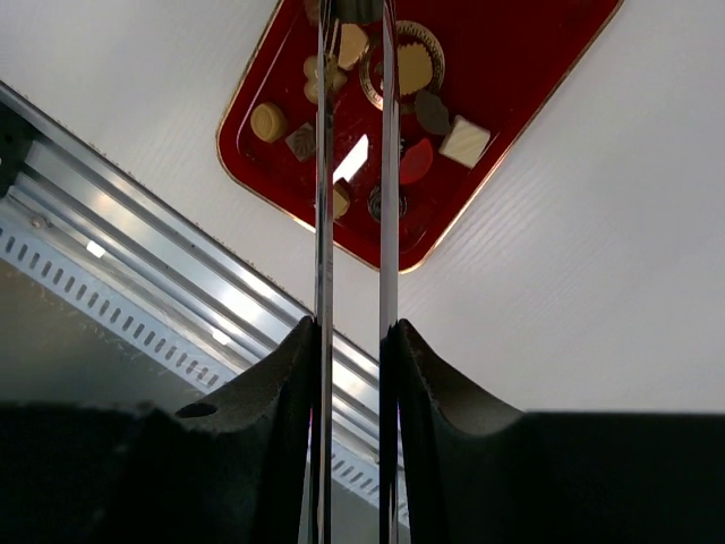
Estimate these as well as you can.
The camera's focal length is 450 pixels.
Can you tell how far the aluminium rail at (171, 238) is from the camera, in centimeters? About 34.6 cm
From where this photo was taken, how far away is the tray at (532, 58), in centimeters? About 27.5 cm
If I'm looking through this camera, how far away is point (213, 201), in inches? About 13.1 in
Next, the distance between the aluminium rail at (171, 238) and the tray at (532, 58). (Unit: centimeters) About 28.7 cm
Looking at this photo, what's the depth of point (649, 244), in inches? About 12.5 in
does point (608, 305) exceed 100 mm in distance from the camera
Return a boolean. True
